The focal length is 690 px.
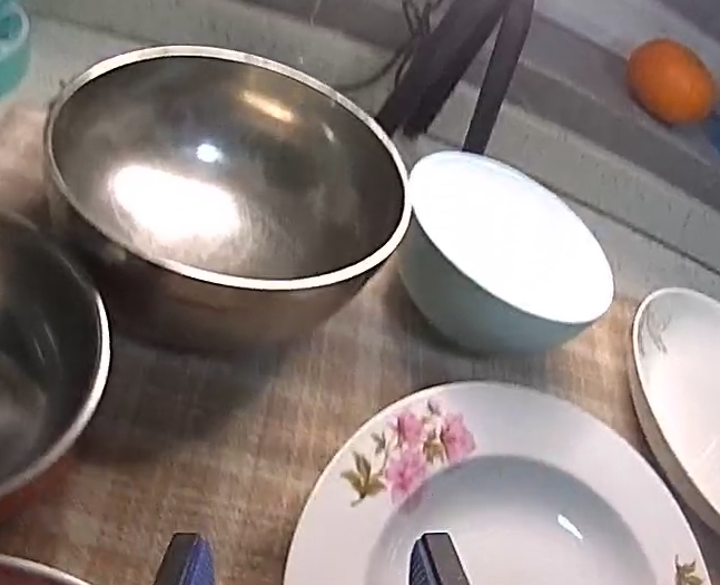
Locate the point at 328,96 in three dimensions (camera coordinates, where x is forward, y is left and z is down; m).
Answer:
(0.300, 0.013, -0.087)

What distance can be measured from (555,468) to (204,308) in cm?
15.8

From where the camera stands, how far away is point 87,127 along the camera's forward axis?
0.27m

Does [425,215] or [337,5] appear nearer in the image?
[425,215]

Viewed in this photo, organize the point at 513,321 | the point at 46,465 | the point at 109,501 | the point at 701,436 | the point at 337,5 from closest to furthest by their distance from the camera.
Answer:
1. the point at 46,465
2. the point at 109,501
3. the point at 513,321
4. the point at 701,436
5. the point at 337,5

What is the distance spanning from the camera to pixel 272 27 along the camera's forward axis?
1.553ft

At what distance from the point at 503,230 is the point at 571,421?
0.09 metres

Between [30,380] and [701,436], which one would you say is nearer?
[30,380]

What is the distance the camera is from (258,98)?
30.6 cm

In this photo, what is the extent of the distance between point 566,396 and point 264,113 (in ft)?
0.66

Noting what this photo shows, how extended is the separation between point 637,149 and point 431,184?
0.27 meters

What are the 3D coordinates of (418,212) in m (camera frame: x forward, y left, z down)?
(0.298, -0.026, -0.035)

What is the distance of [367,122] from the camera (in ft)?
0.96

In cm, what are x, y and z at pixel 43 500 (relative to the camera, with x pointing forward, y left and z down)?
(20.4, 10.4, 6.7)

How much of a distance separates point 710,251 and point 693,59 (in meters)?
0.17

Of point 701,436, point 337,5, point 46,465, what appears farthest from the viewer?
point 337,5

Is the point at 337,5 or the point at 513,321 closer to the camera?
the point at 513,321

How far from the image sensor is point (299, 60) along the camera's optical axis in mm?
485

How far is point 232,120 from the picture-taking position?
1.006ft

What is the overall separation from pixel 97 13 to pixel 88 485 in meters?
0.39

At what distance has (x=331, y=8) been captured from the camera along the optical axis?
1.528 feet

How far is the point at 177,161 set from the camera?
299 millimetres

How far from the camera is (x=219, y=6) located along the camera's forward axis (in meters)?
0.47
